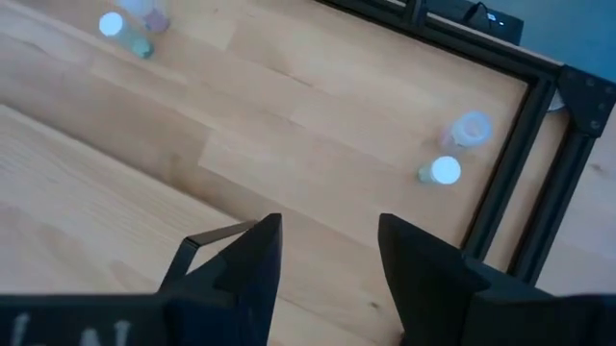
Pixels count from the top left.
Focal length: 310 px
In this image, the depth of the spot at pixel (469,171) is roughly 348 millimeters.
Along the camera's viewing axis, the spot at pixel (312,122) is 368 millimeters out.
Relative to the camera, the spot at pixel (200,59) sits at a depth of 387 millimeters.
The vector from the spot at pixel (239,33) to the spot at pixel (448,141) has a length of 281 millimeters.
